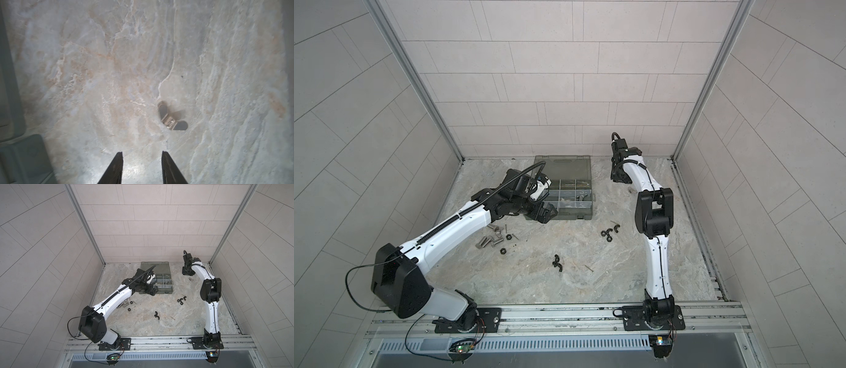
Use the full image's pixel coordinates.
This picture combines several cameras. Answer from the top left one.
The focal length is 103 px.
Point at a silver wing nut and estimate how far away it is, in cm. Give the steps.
Pixel: (172, 117)
Edges: (157, 107), (183, 130)
Apparent span = sqrt((183 - 157)^2 + (130 - 107)^2) = 35 px
True span ≈ 6.1 cm
Depth = focal length * true span / apparent span = 103 * 6.1 / 35 = 18.0 cm
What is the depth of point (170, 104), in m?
0.177
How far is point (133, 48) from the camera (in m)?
0.163
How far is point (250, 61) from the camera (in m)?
0.181
